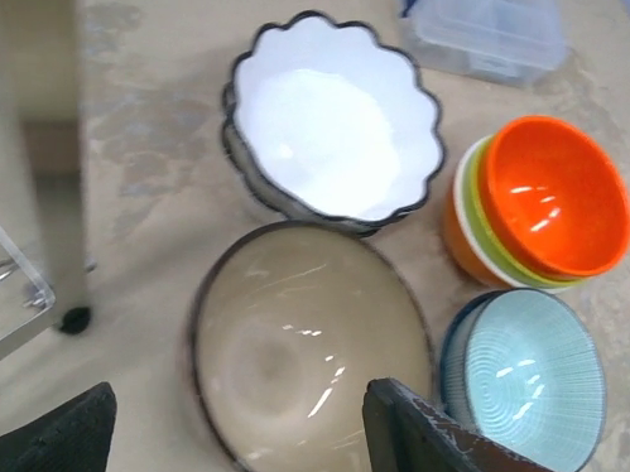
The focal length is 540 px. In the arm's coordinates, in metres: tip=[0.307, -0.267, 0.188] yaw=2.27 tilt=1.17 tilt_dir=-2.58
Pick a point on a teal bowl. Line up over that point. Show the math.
Teal bowl: pixel (523, 388)
Spot straight below the gripper: (205, 414)
Gap right in the picture ≈ 0.210 m
Gap up in the picture ≈ 0.029 m
Picture right, in the arm's axes = (cos(yaw), sin(yaw)) = (cos(2.27), sin(2.27)) = (-0.644, 0.765)
Picture up, in the arm's axes = (-sin(yaw), cos(yaw)) = (-0.765, -0.644)
Move = gap right × picture right + gap up × picture up = 0.210 × (-0.644, 0.765) + 0.029 × (-0.765, -0.644) = (-0.157, 0.142) m
Target = tip + move = (0.307, -0.267) + (-0.157, 0.142) = (0.150, -0.125) m
Length of the move = √((-0.157)² + 0.142²) = 0.212 m
Already lined up (within 0.02 m)? 0.212 ≥ 0.02, so no
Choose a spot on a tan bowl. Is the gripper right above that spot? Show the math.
Tan bowl: pixel (307, 326)
Spot straight below the gripper: (205, 414)
Gap right in the picture ≈ 0.065 m
Gap up in the picture ≈ 0.055 m
Picture right, in the arm's axes = (cos(yaw), sin(yaw)) = (cos(2.27), sin(2.27)) = (-0.644, 0.765)
Picture up, in the arm's axes = (-sin(yaw), cos(yaw)) = (-0.765, -0.644)
Move = gap right × picture right + gap up × picture up = 0.065 × (-0.644, 0.765) + 0.055 × (-0.765, -0.644) = (-0.084, 0.014) m
Target = tip + move = (0.307, -0.267) + (-0.084, 0.014) = (0.223, -0.253) m
Length of the move = √((-0.084)² + 0.014²) = 0.085 m
Lined up (within 0.02 m)? 0.085 ≥ 0.02, so no
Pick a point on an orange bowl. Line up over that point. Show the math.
Orange bowl: pixel (553, 187)
Spot straight below the gripper: (205, 414)
Gap right in the picture ≈ 0.247 m
Gap up in the picture ≈ 0.168 m
Picture right, in the arm's axes = (cos(yaw), sin(yaw)) = (cos(2.27), sin(2.27)) = (-0.644, 0.765)
Picture up, in the arm's axes = (-sin(yaw), cos(yaw)) = (-0.765, -0.644)
Move = gap right × picture right + gap up × picture up = 0.247 × (-0.644, 0.765) + 0.168 × (-0.765, -0.644) = (-0.288, 0.081) m
Target = tip + move = (0.307, -0.267) + (-0.288, 0.081) = (0.019, -0.186) m
Length of the move = √((-0.288)² + 0.081²) = 0.299 m
Already lined up (within 0.02 m)? 0.299 ≥ 0.02, so no
